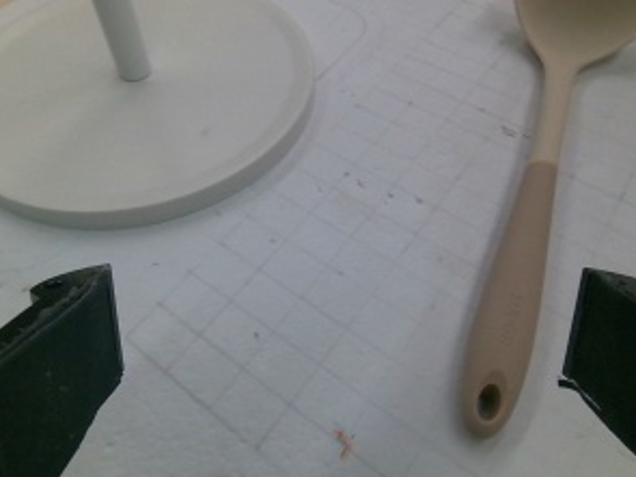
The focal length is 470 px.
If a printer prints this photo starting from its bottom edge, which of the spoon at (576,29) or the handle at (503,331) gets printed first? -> the handle
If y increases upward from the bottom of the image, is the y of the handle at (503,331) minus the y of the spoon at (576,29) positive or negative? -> negative
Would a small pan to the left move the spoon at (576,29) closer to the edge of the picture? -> yes
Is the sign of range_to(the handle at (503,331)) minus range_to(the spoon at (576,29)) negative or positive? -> negative
